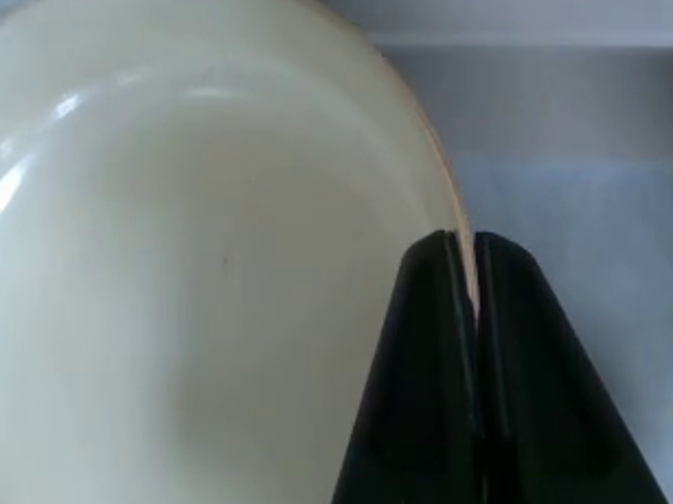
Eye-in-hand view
Given the bowl at (110, 321) and pixel (630, 95), return the one closer to the camera.

The bowl at (110, 321).

Tell me the distance from the viewpoint to pixel (549, 222). No need to be exact.

82 centimetres.

What's the range from the camera to pixel (507, 152)? No need to be exact.

72 centimetres.

How far into the scene is pixel (667, 375), counting from the camera? No need to be exact.

76 centimetres.

